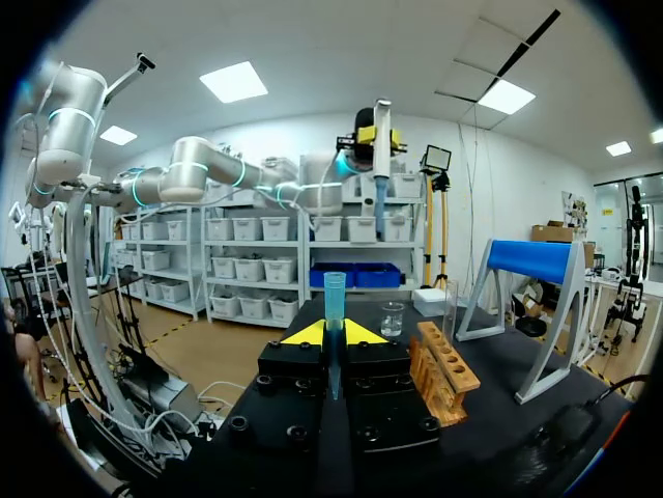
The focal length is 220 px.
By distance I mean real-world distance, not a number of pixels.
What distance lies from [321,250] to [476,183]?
7.330 feet

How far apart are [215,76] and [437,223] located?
9.691 feet

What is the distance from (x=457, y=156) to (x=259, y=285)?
2871 mm

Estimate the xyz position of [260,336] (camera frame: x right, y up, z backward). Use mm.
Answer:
(-765, -956, -1985)

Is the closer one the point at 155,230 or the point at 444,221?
the point at 444,221

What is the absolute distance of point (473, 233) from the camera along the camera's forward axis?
244.2 centimetres

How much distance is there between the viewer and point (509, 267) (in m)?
0.36

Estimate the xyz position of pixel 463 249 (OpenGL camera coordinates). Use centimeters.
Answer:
(162.3, -9.1, -244.5)

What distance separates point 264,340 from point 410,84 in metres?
3.05

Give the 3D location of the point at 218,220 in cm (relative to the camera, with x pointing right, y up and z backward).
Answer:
(-126.6, 23.5, -210.6)

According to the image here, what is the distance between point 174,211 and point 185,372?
7.475 ft

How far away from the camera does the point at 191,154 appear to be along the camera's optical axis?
461 mm

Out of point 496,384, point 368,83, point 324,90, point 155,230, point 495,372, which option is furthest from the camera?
point 155,230

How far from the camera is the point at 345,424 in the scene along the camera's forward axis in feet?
0.79

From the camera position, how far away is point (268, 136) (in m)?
2.58

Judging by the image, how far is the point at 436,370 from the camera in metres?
0.28

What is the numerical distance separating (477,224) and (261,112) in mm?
3197

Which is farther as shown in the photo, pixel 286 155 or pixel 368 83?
pixel 286 155

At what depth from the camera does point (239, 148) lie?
2.62 metres

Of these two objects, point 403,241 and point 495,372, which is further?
point 403,241

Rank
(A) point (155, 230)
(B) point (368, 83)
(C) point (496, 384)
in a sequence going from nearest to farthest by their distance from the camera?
1. (C) point (496, 384)
2. (B) point (368, 83)
3. (A) point (155, 230)

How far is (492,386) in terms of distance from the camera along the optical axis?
26.0 cm

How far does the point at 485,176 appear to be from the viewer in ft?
7.89
